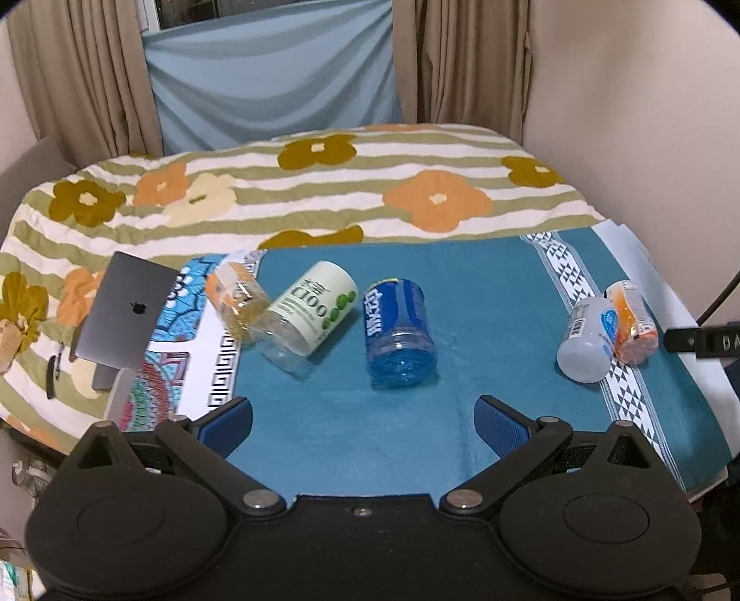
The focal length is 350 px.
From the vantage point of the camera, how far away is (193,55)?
3.337 feet

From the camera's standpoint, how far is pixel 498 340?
35.4cm

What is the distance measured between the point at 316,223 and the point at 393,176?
28.9 cm

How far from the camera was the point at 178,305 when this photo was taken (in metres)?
0.413

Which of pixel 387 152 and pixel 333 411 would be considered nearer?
pixel 333 411

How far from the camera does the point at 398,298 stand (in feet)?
1.037

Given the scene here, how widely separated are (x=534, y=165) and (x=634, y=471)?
1172 mm

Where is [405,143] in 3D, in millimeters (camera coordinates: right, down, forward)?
(140, -595, 1044)

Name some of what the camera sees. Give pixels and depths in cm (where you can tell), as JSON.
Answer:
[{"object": "blue cup", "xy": [399, 333], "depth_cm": 29.2}, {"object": "flowered quilt", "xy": [323, 194], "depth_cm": 88.9}, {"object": "orange-labelled clear cup", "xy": [236, 301]}, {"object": "teal mat", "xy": [486, 296], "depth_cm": 39.6}, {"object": "white-and-green cup", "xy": [314, 315], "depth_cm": 32.2}, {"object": "laptop", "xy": [123, 315], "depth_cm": 56.5}]

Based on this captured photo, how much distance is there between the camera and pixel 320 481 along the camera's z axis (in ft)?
0.897

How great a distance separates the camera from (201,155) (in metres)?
1.068

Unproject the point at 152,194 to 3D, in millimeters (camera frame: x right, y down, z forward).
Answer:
(-746, -444, 995)

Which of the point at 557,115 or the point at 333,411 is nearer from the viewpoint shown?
the point at 333,411

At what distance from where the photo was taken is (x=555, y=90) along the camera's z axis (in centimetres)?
93.3

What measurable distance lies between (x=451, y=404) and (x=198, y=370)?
0.269 m

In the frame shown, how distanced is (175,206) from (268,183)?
12.69 inches

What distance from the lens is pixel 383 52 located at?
3.837 ft

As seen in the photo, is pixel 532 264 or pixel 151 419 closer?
pixel 151 419
